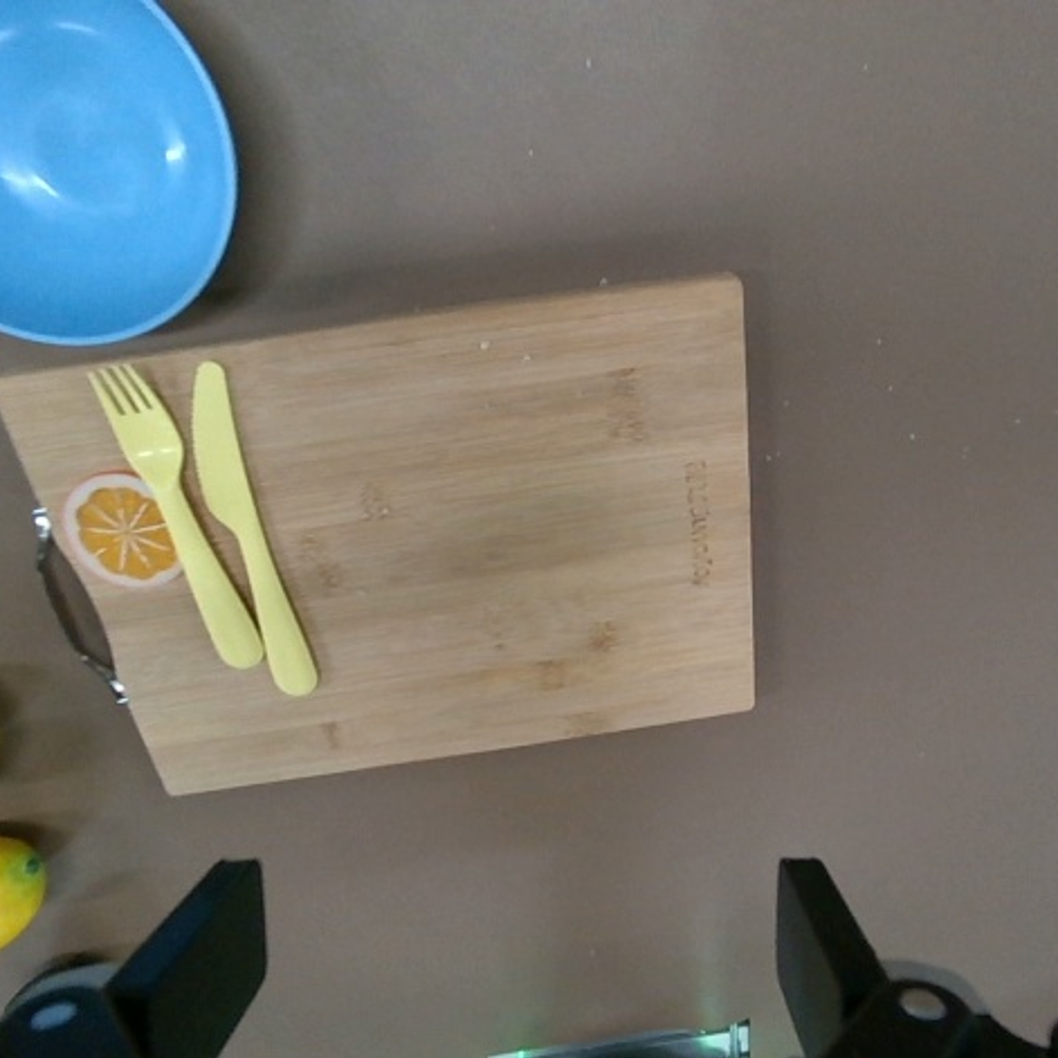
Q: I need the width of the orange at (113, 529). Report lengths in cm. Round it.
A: About 5 cm.
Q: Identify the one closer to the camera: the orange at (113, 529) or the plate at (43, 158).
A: The plate.
